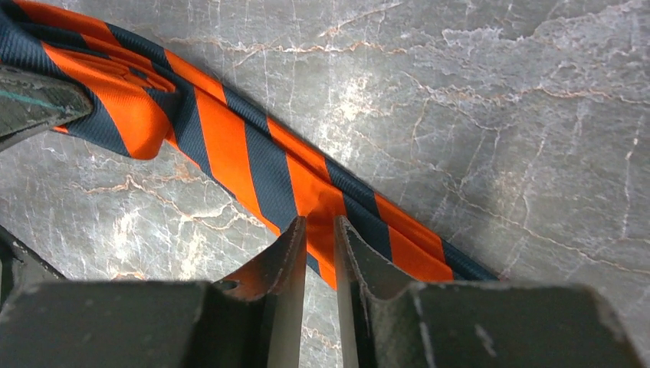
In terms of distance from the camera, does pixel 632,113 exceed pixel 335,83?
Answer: No
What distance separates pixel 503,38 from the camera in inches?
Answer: 4.7
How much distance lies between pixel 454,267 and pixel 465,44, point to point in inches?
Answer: 3.4
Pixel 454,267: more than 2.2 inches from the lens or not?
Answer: Yes
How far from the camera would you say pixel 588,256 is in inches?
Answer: 4.8
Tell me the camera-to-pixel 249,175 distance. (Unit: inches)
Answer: 6.3
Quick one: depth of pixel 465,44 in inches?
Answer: 4.8
